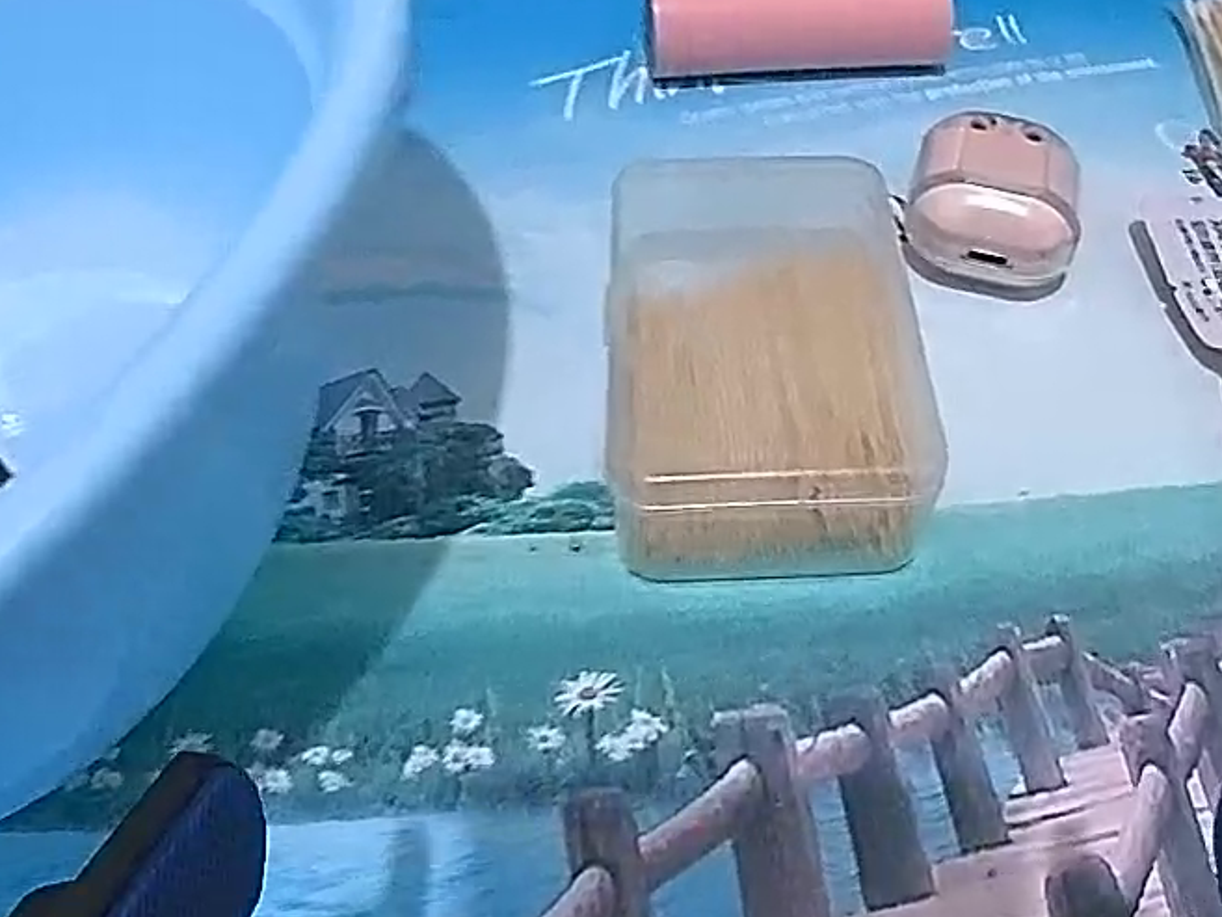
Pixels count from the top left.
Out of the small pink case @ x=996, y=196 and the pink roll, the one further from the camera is the pink roll.
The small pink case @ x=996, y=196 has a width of 39 millimetres.
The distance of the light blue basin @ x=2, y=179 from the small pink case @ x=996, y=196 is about 252 millimetres.
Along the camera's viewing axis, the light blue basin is 251 millimetres out.
